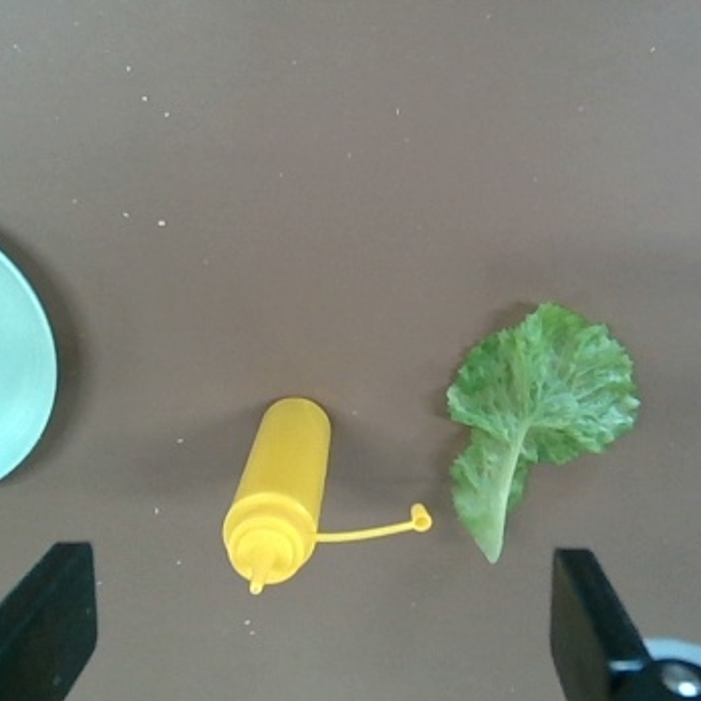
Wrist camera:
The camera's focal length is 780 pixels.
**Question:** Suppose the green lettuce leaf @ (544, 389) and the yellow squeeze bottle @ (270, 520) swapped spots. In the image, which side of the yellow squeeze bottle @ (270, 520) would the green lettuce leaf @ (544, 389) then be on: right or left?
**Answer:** left

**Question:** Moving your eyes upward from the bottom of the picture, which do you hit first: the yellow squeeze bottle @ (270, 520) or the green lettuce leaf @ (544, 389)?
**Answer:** the yellow squeeze bottle

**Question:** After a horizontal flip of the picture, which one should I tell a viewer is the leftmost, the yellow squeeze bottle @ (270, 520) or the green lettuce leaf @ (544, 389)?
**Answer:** the green lettuce leaf

